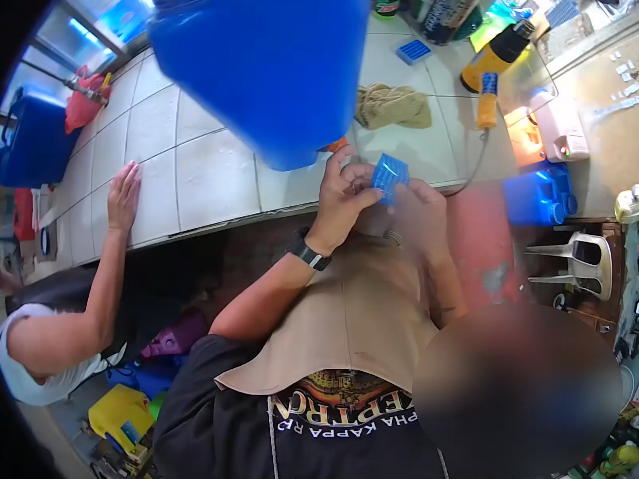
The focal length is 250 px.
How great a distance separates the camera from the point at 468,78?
0.388 meters

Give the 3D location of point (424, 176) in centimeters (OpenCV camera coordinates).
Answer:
(20.8, -12.8, 44.7)

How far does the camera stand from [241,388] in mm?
203

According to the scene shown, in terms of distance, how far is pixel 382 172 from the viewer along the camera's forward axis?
0.337m

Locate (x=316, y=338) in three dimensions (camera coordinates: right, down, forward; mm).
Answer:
(-6, 103, 242)

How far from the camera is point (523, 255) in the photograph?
1.292 m

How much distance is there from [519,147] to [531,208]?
382mm

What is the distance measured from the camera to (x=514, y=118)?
100.3 centimetres

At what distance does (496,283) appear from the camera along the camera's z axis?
4.408 feet

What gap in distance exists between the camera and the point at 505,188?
1163 mm

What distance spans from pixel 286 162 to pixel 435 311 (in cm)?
37.1

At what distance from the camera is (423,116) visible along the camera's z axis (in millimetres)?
406

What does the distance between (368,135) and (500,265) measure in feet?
4.902

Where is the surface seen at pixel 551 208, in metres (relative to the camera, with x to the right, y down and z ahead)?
(1.253, -0.177, 0.885)

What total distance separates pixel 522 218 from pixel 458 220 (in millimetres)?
483

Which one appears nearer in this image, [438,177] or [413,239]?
[413,239]

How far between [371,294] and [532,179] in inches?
51.44

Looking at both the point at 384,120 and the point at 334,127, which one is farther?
the point at 384,120

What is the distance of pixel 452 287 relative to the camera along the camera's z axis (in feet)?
1.104

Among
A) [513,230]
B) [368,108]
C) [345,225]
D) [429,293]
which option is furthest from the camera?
[513,230]

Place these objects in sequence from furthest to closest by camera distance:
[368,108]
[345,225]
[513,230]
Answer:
1. [513,230]
2. [368,108]
3. [345,225]

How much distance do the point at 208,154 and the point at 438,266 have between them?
50.0 cm
